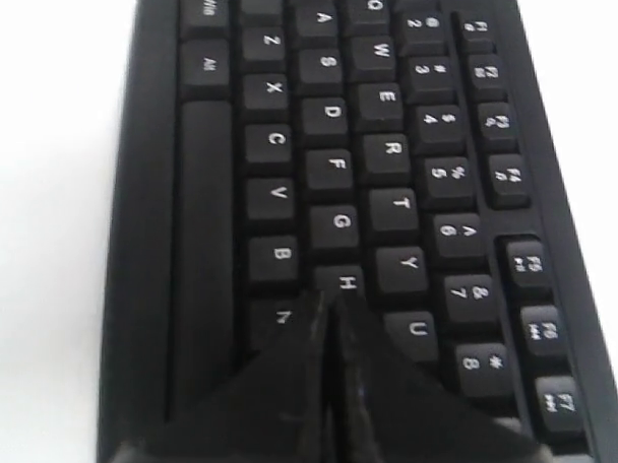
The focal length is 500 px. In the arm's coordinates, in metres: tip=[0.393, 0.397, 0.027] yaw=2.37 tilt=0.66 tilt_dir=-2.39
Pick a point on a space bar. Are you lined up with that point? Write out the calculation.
Space bar: at (201, 336)
Where the gripper would land if it went straight down: (325, 354)
Offset right in the picture ≈ -0.035 m
Offset up in the picture ≈ 0.004 m
Picture right, in the arm's axes = (cos(yaw), sin(yaw)) = (cos(2.37), sin(2.37)) = (-0.717, 0.697)
Picture up, in the arm's axes = (-sin(yaw), cos(yaw)) = (-0.697, -0.717)
Move = offset right · picture right + offset up · picture up = -0.035 · (-0.717, 0.697) + 0.004 · (-0.697, -0.717) = (0.022, -0.027) m
Goal = tip + move = (0.393, 0.397) + (0.022, -0.027) = (0.415, 0.370) m
Length of the move = √(0.022² + (-0.027)²) = 0.035 m
Lined up (within 0.02 m)? 0.035 ≥ 0.02, so no
